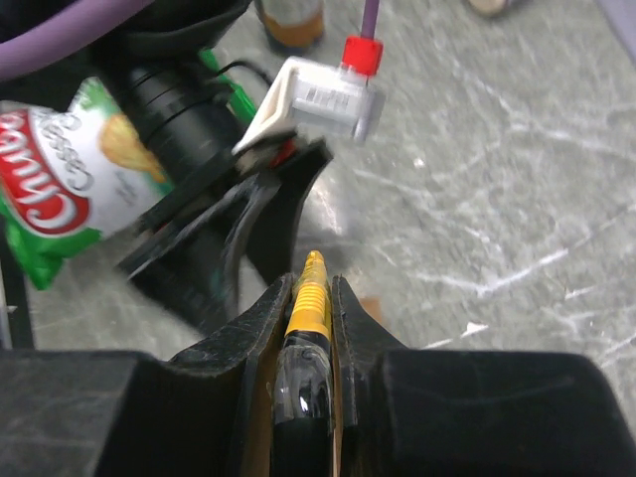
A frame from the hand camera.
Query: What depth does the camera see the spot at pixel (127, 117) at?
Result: around 22.6 centimetres
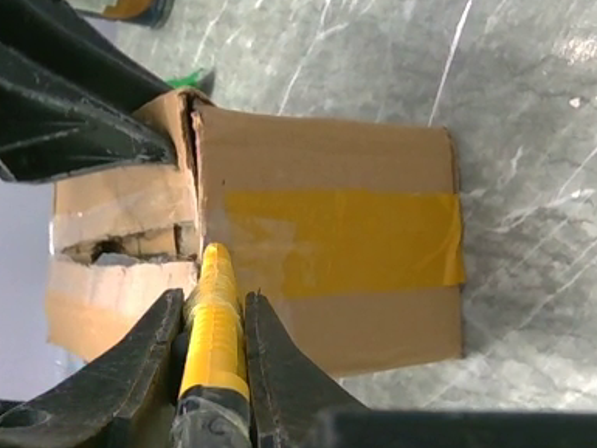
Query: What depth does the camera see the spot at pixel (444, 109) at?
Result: around 30.2 centimetres
